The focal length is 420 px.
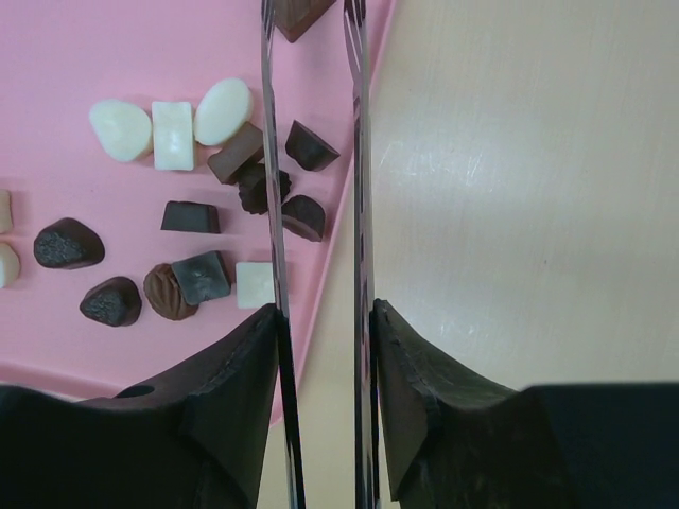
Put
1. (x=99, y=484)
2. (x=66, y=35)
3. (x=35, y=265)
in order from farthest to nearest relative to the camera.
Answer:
1. (x=35, y=265)
2. (x=66, y=35)
3. (x=99, y=484)

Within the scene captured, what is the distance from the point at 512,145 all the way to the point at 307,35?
0.133m

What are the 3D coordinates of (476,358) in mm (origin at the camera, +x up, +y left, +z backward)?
(-64, -86, -264)

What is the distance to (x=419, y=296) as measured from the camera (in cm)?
25.7

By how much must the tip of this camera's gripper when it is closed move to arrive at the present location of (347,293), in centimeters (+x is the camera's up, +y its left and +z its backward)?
(-0.2, -0.9, -10.6)

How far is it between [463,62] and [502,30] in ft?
0.093

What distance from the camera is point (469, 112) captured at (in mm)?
240

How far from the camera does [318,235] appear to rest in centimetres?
22.8

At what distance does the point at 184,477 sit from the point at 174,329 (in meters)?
0.210

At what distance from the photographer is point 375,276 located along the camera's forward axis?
254 mm

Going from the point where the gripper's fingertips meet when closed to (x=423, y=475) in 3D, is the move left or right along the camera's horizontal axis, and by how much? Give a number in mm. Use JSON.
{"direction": "right", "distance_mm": 18}

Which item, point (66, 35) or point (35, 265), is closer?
point (66, 35)

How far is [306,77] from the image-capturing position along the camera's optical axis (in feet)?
0.767

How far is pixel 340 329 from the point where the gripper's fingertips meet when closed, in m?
0.113

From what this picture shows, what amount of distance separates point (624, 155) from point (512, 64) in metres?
0.086

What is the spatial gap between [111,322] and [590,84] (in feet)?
1.008

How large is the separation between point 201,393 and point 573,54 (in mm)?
268

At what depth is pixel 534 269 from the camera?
0.255 meters

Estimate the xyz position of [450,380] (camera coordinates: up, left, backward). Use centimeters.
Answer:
(-2.3, -2.1, -7.9)

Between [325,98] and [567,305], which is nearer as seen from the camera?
[325,98]

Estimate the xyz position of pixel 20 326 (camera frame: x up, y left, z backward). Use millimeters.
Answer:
(-42, 197, -254)

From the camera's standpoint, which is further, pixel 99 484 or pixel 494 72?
pixel 494 72

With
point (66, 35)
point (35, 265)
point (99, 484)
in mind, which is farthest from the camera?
point (35, 265)

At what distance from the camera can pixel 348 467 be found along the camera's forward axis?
0.276 meters

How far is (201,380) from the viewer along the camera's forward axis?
0.081m

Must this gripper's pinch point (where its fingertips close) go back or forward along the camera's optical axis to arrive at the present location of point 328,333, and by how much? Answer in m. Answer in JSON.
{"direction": "forward", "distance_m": 0.110}

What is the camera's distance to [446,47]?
23.4 centimetres
